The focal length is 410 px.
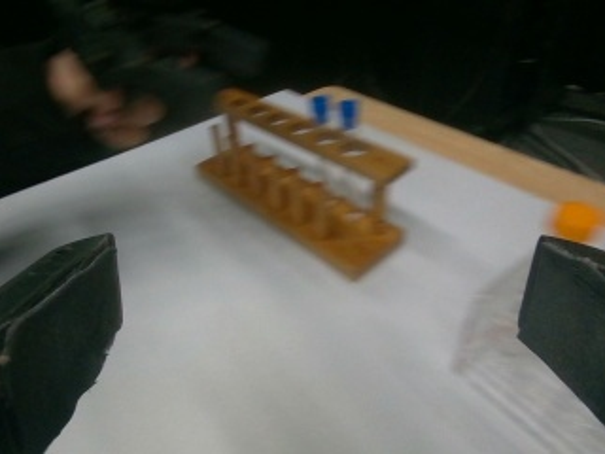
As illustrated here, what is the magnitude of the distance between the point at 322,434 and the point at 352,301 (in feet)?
0.34

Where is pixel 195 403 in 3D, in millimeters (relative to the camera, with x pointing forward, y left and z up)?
(264, 70, -115)

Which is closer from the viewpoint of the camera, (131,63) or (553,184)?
(131,63)

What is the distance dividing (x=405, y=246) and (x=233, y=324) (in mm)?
163

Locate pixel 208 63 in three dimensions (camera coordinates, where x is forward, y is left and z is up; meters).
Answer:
(0.311, 0.072, 0.126)

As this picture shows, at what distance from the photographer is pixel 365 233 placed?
1.180 feet

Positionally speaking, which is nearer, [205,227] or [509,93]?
[205,227]

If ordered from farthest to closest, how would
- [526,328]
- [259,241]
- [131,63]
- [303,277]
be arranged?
[259,241] > [303,277] > [131,63] > [526,328]

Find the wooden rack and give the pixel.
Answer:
(303, 199)

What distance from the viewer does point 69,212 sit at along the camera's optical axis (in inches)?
17.10

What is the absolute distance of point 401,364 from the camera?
0.919ft

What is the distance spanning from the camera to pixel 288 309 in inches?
12.61

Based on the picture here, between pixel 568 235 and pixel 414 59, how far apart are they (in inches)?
59.05

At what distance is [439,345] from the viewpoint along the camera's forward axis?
0.29 m

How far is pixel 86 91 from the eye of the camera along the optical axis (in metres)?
0.28

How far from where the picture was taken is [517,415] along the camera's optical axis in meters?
0.25

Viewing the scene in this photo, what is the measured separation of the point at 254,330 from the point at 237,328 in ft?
0.04

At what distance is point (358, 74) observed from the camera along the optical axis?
1695 mm
